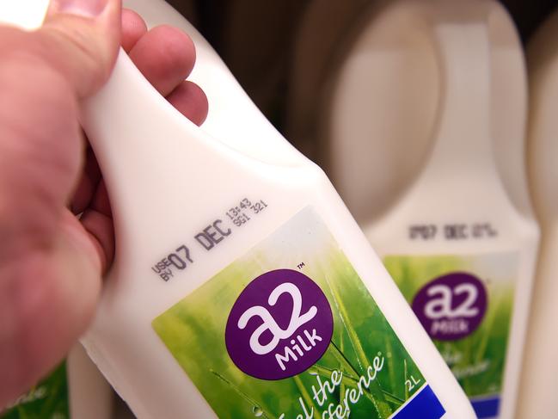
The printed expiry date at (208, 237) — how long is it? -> Somewhere around 0.053 meters.
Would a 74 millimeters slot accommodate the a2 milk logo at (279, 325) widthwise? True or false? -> True.
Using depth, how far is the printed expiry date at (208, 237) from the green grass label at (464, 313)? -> Looks like 0.179 meters.
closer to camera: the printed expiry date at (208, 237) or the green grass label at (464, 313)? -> Looks like the printed expiry date.
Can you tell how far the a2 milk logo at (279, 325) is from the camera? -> Maybe 0.388 meters.
